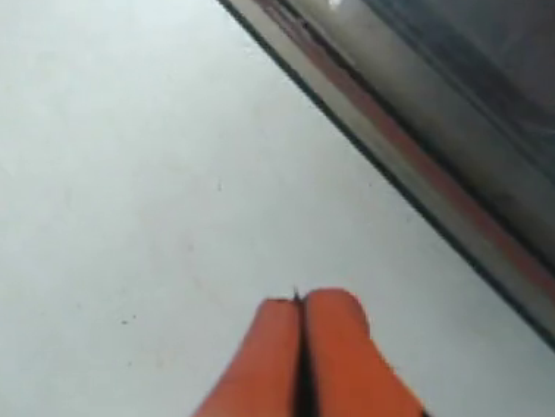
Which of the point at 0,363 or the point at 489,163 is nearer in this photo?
the point at 489,163

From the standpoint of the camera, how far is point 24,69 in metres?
0.278

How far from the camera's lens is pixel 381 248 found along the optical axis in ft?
0.743

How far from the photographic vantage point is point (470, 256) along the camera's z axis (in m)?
0.214

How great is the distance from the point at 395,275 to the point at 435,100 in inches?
2.18

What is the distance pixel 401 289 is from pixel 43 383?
0.443 ft

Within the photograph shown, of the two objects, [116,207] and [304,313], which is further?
[116,207]

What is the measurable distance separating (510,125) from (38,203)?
17.1 centimetres

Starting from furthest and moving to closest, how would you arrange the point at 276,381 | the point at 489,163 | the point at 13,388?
the point at 13,388 → the point at 489,163 → the point at 276,381

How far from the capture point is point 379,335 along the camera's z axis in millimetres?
226

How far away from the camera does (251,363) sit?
95 mm

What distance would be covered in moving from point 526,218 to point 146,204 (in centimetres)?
12.8

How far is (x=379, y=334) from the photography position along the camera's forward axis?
0.226 meters

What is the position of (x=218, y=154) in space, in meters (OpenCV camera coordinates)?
(-0.020, -0.018, 0.248)

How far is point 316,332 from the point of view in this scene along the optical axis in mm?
102

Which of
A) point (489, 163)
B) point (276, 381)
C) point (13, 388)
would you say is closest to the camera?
point (276, 381)

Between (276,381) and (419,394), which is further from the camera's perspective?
(419,394)

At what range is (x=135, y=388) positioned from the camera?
0.838ft

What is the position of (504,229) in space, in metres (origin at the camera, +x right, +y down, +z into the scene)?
(0.065, 0.006, 0.208)

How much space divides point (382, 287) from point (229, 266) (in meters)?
0.052

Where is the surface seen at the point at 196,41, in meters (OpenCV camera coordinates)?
(-0.029, -0.059, 0.252)

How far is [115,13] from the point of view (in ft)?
0.869
